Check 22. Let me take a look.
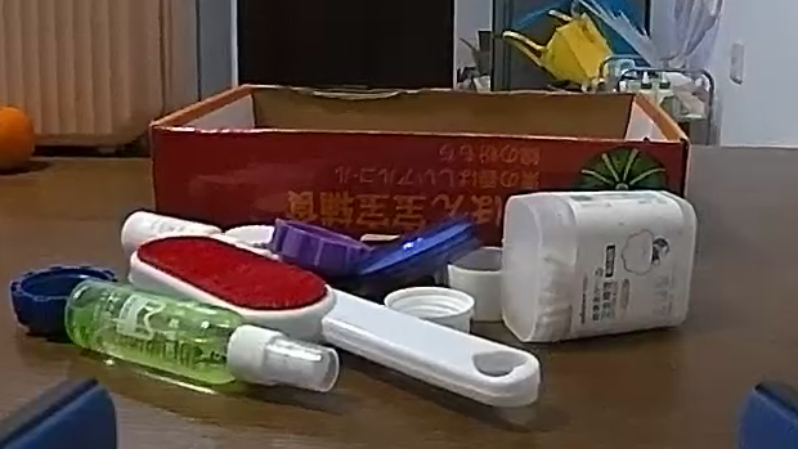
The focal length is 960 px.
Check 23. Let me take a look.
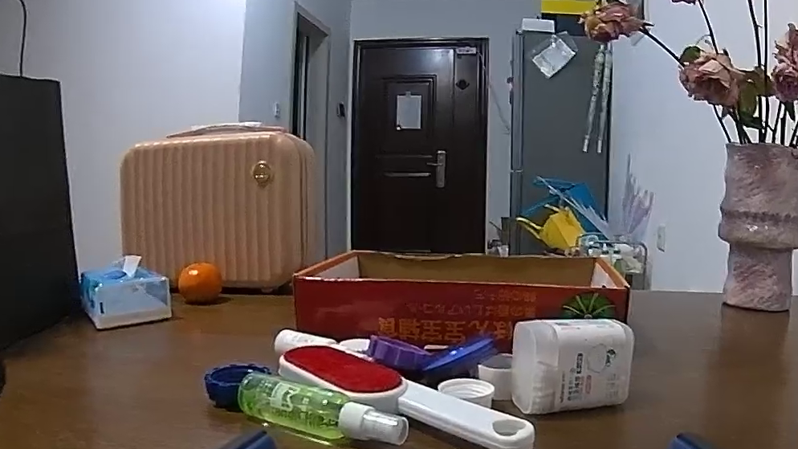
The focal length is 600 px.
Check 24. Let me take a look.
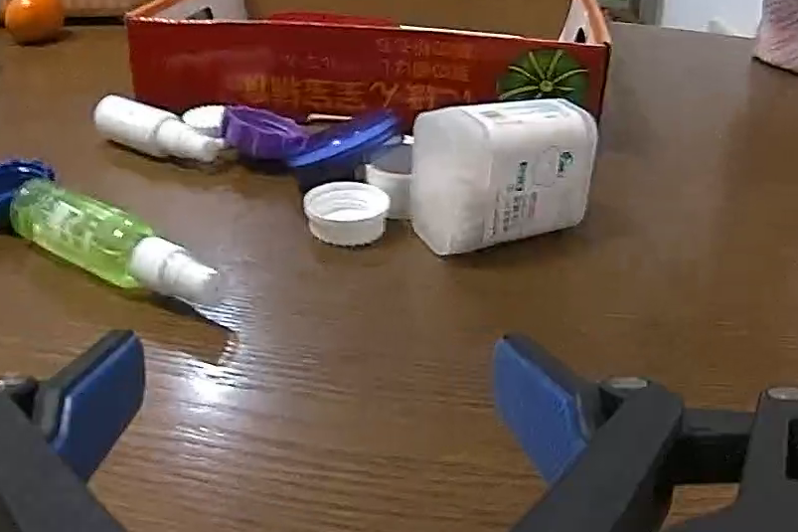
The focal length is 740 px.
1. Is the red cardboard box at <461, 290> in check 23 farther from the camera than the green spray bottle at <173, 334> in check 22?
Yes
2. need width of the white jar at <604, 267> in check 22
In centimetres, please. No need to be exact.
About 9 centimeters
